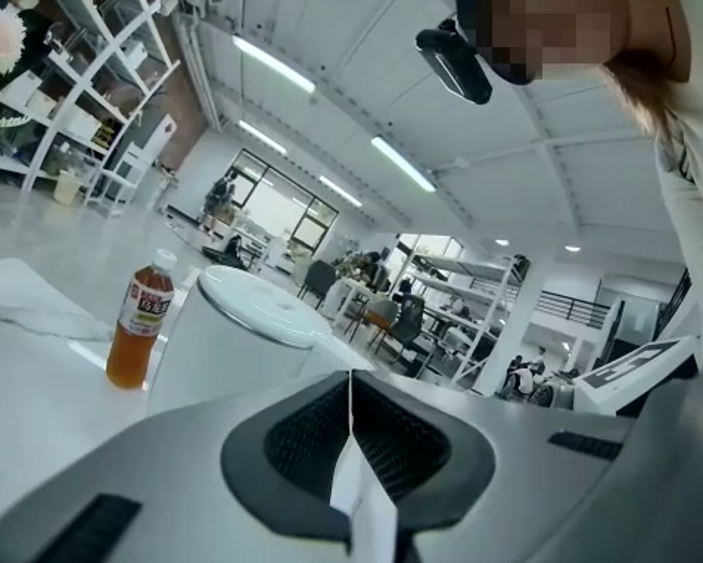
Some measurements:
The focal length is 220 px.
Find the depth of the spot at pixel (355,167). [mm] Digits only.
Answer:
4383
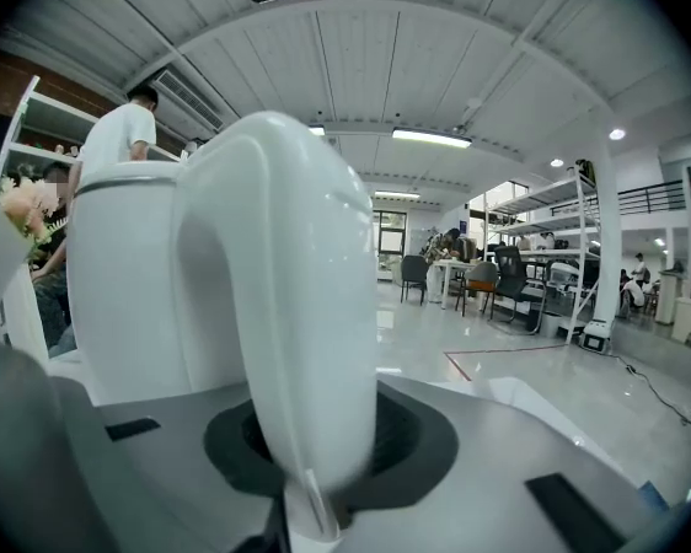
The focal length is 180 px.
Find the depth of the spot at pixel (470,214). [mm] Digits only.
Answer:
5010
